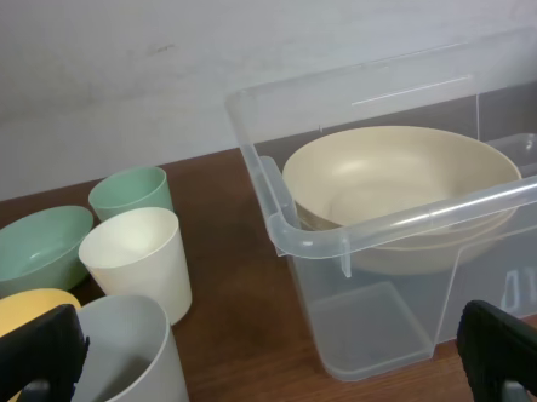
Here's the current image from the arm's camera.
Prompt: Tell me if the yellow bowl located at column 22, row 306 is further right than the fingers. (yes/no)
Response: no

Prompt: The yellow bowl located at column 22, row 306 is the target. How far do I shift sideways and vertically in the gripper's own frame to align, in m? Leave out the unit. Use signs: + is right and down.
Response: -0.204, 0.155

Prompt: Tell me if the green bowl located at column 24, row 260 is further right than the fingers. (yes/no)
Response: no

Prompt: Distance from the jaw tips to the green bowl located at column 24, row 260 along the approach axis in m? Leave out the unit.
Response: 0.280

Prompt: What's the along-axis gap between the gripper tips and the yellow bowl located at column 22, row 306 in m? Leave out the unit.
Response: 0.168

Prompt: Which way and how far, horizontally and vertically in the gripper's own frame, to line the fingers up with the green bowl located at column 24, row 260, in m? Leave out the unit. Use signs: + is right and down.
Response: -0.278, 0.194

